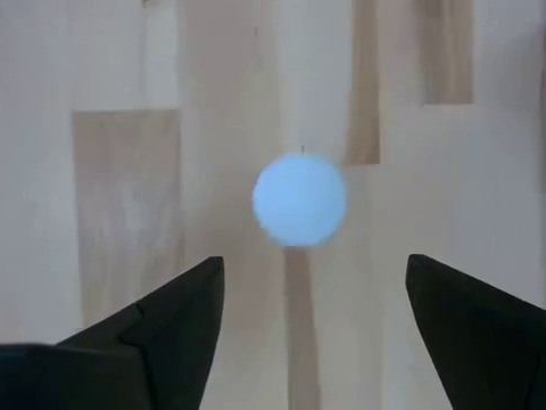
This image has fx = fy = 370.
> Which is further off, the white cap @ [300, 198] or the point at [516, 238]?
point at [516, 238]
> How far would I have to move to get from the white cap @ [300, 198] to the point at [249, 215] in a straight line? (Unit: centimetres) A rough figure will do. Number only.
6
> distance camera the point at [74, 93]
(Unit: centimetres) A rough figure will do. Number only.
16
